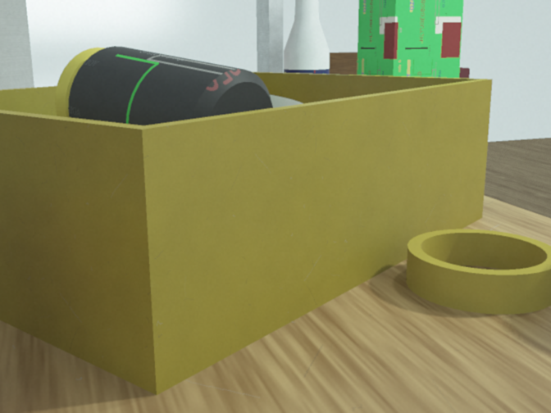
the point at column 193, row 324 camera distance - 310mm
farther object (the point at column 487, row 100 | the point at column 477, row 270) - the point at column 487, row 100
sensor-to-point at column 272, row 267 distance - 352mm
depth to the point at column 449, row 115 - 501mm
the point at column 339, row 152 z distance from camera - 388mm
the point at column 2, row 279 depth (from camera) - 366mm
